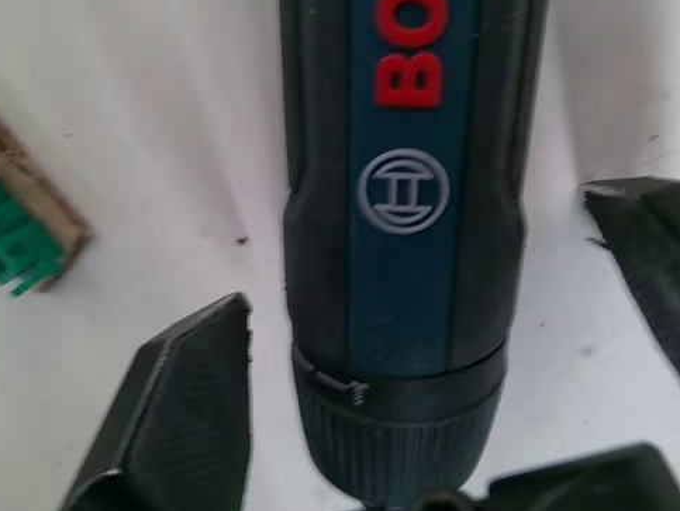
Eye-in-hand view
- Using depth, how far is pixel (173,283) from pixel (244,48)? I need it in millimeters.
= 55
- Pixel (618,4) vs pixel (23,92), which is nearer the lens?
= pixel (618,4)
- Tell me how much more distant pixel (173,283) is than pixel (175,461). I need it in millimeters.
= 49
- Compared with pixel (244,48), is pixel (669,276) farther from the camera?
= No.
- Looking at this photo, what's the depth of pixel (224,459)? I need it in millimeters.
= 88
- How far would I have to move to get from pixel (224,459) to pixel (23,92) in a straight line? I need it in millimeters.
= 82
- How far is pixel (618,4) located from pixel (175,461)? I need it in millimeters.
= 92
